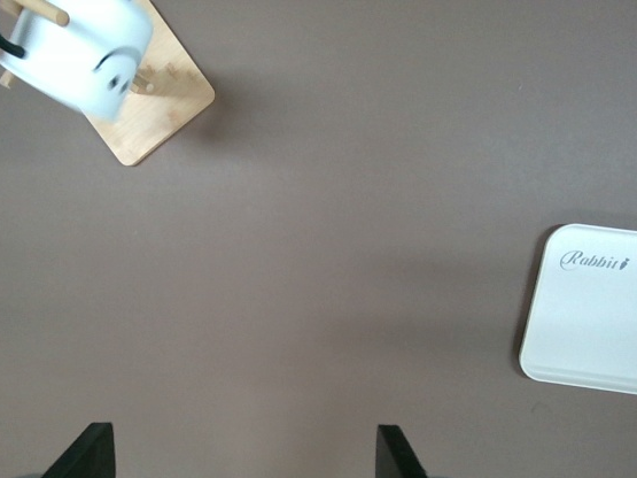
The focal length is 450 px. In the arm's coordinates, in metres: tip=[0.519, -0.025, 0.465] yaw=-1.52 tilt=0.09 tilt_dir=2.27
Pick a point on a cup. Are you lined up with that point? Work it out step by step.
Cup: at (74, 51)
Where the gripper would land: (290, 277)
Offset right in the picture: about -0.140 m
Offset up in the picture: about 0.203 m
Picture right, in the arm's axes = (cos(yaw), sin(yaw)) = (cos(-1.52), sin(-1.52)) = (0.051, -0.999)
Picture up, in the arm's axes = (-sin(yaw), cos(yaw)) = (0.999, 0.051)
Move = offset right * picture right + offset up * picture up = -0.140 * (0.051, -0.999) + 0.203 * (0.999, 0.051) = (0.196, 0.150) m
Target = tip + move = (0.519, -0.025) + (0.196, 0.150) = (0.715, 0.125) m
Distance to move = sqrt(0.196^2 + 0.150^2) = 0.247 m
Lined up (within 0.02 m)? 0.247 >= 0.02, so no
